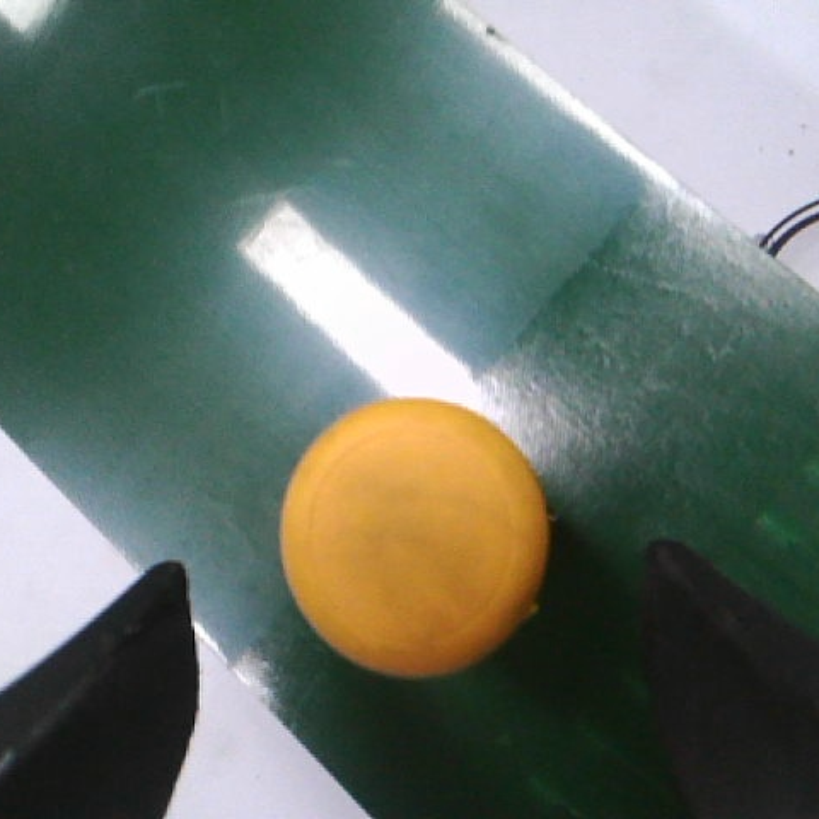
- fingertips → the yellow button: 2.2 cm.
